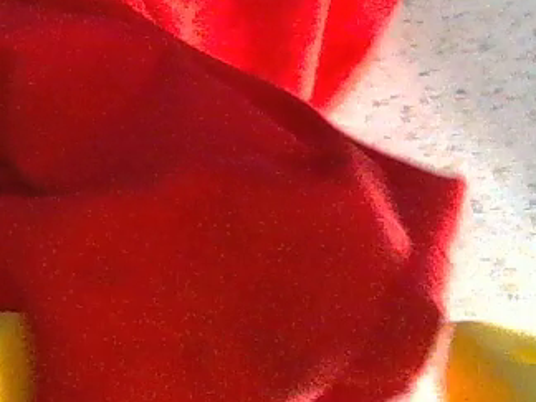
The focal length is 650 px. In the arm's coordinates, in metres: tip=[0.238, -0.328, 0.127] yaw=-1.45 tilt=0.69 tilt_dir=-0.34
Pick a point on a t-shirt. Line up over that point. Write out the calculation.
T-shirt: at (194, 268)
Where the gripper would land: (233, 353)
Gap right in the image: about -0.005 m
Gap up in the image: about 0.012 m
Image right, in the arm's axes = (cos(yaw), sin(yaw)) = (cos(-1.45), sin(-1.45)) = (0.121, -0.993)
Image up, in the arm's axes = (-sin(yaw), cos(yaw)) = (0.993, 0.121)
Move = gap right * image right + gap up * image up = -0.005 * (0.121, -0.993) + 0.012 * (0.993, 0.121) = (0.011, 0.006) m
Target = tip + move = (0.238, -0.328) + (0.011, 0.006) = (0.249, -0.322) m
Distance to move = sqrt(0.011^2 + 0.006^2) = 0.013 m
Lined up to begin with (within 0.02 m)? 0.013 < 0.02, so yes
